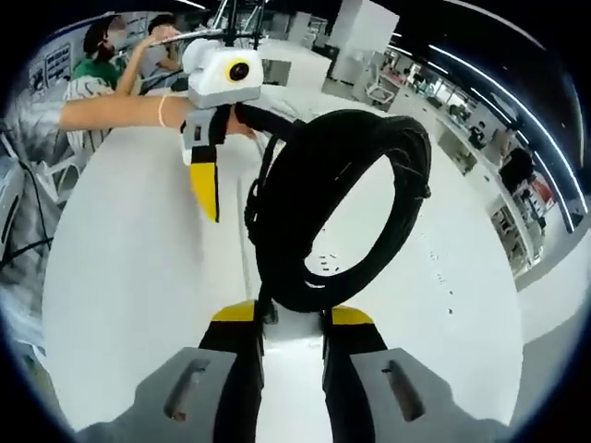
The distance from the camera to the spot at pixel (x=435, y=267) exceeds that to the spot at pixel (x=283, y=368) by 11.1 cm.
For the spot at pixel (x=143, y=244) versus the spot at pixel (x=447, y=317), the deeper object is the spot at pixel (x=447, y=317).
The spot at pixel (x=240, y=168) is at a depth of 26.7 cm.
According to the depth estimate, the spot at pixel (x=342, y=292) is 9.4 cm from the camera.
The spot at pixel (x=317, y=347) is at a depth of 16.0 cm.
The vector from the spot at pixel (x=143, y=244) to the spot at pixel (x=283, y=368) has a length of 19.6 cm.
